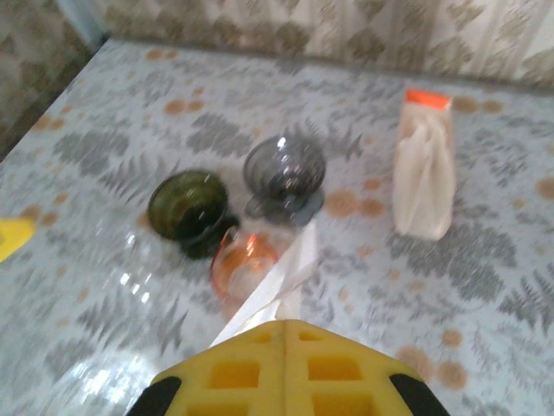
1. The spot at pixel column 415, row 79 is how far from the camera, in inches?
22.9 inches.
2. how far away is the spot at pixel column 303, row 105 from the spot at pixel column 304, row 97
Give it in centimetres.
My estimate is 1.9 centimetres.
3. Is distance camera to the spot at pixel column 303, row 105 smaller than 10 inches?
no
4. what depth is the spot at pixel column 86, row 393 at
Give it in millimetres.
Around 408 millimetres.
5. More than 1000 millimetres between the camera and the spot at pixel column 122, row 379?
no
